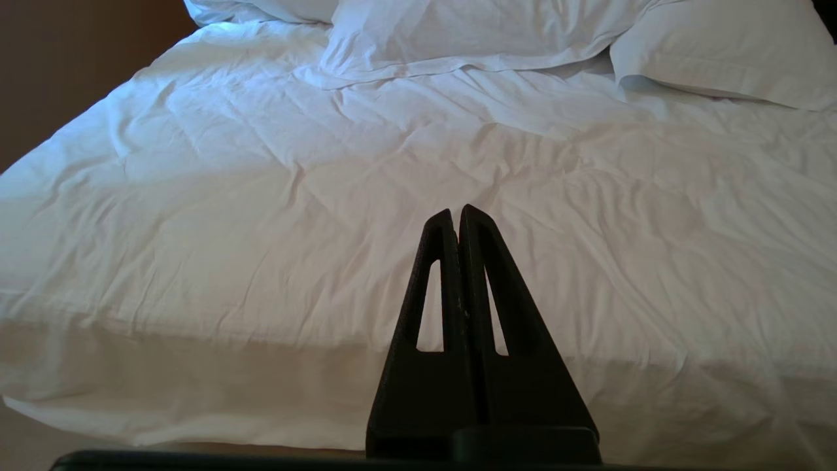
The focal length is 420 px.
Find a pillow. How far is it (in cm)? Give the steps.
Location: (399, 38)
Endpoints: (329, 42), (610, 42)
Size in the image = 610 - 329 = 281 px
Physical size: about 60.8 cm
Depth = focal length * physical size / size in the image = 420 * 60.8 / 281 = 90.9 cm
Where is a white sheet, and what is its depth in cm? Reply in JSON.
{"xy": [216, 210], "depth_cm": 60.3}
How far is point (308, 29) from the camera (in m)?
1.13
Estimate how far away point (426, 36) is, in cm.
90.6
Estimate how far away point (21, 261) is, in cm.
55.0
